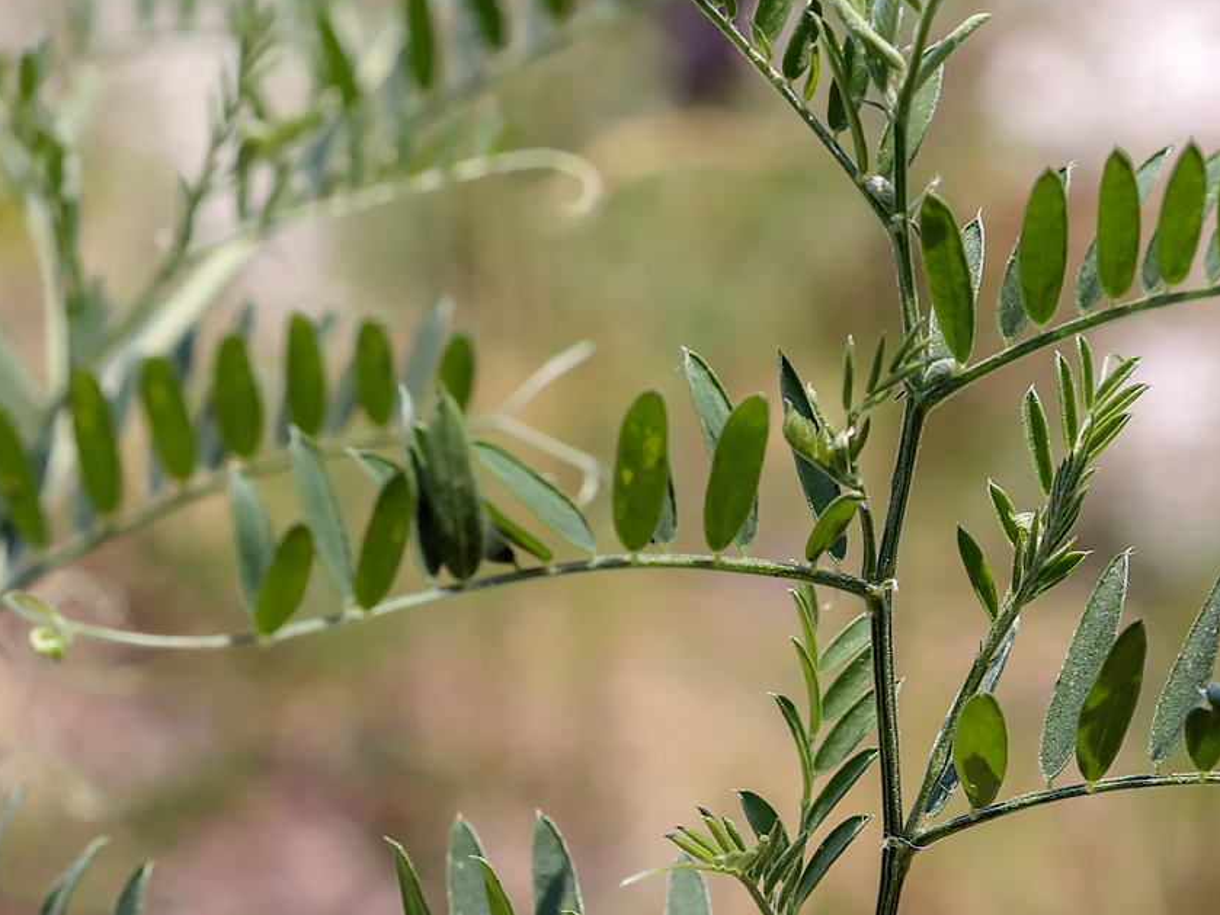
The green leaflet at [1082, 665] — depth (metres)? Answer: 0.151
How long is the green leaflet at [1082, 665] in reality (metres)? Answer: 0.018
